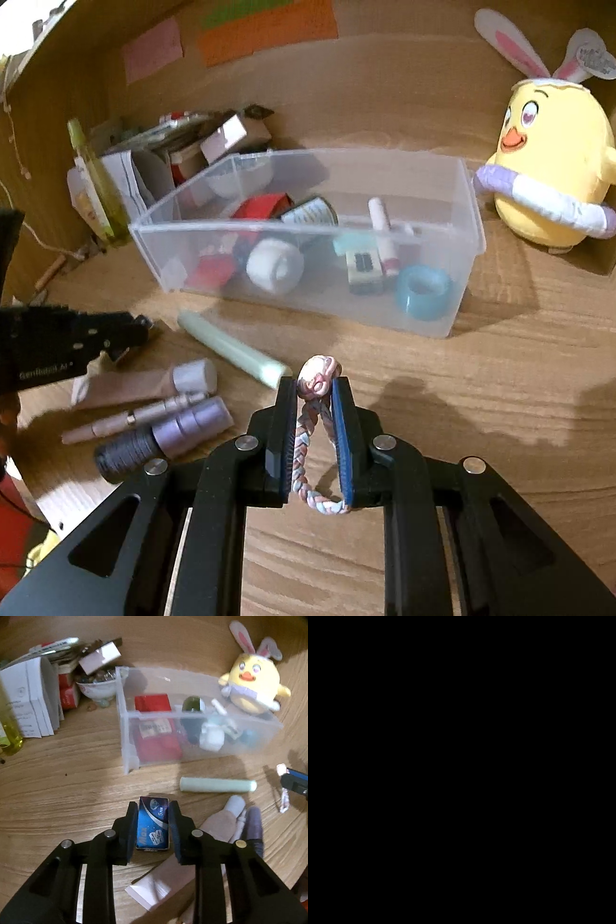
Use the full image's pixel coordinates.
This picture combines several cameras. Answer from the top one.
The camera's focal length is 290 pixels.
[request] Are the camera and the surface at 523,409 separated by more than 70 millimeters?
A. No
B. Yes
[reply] B
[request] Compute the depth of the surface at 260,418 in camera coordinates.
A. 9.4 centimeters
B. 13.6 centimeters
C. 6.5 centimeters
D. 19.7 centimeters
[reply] A
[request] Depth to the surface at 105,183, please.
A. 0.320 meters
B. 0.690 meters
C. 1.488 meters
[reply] A
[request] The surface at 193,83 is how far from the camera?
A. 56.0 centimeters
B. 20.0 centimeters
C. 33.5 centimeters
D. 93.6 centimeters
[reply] C
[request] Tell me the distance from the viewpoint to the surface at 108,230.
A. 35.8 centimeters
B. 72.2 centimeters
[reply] A
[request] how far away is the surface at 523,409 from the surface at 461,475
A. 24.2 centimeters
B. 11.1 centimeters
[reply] B
